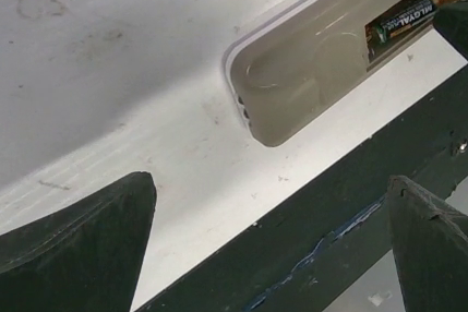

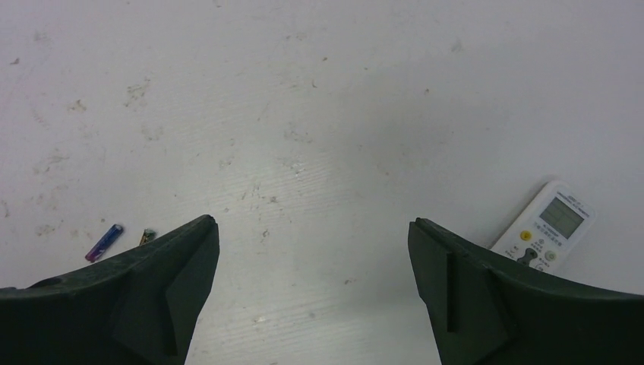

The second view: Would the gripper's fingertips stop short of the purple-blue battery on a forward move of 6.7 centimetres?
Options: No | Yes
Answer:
Yes
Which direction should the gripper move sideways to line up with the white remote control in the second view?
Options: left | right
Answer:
right
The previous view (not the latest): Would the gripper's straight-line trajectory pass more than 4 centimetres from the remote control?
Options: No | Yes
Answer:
No
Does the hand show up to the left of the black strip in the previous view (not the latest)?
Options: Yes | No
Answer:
Yes
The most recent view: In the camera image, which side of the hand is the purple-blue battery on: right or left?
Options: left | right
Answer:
left
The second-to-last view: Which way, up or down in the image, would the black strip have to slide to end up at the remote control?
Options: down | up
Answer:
up
